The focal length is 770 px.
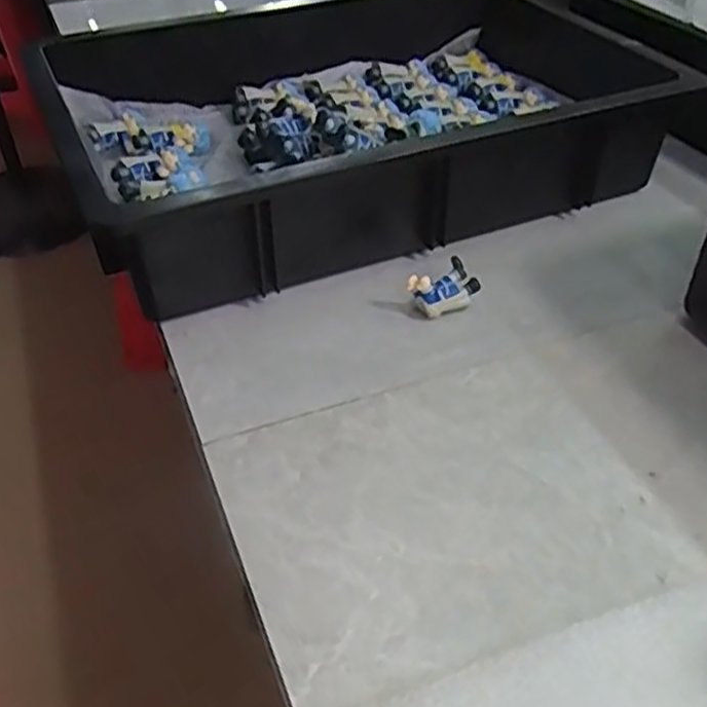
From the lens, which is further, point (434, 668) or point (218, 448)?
point (218, 448)

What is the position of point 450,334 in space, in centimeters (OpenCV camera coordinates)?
(6.2, -1.2, 49.5)

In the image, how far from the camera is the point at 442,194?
528 mm

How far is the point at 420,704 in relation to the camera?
1.007 feet

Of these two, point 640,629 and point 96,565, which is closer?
point 640,629

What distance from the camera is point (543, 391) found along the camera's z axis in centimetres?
45.5

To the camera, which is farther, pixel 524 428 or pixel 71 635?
pixel 71 635

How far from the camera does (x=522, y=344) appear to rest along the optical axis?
487 mm

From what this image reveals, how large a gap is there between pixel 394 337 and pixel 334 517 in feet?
0.482

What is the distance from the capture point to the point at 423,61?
769mm

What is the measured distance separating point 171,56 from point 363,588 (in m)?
0.550

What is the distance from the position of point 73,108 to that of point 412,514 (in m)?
0.482

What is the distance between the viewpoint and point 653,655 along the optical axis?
32.2 centimetres

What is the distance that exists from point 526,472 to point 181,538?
1612 mm

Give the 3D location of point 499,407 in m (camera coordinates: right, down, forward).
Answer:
(0.084, 0.031, 0.444)

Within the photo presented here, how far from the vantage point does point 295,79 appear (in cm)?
72.4

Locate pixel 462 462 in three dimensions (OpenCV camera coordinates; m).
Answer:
(0.058, 0.058, 0.411)

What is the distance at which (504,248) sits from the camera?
1.875 feet

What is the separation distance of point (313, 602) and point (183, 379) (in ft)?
0.569

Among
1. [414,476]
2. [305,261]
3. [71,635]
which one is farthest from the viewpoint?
[71,635]

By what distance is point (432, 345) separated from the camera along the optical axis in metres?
0.486

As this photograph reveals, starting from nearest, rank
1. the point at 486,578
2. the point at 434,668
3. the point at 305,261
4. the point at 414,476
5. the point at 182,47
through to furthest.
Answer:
the point at 434,668 → the point at 486,578 → the point at 414,476 → the point at 305,261 → the point at 182,47

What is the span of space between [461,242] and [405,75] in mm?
254
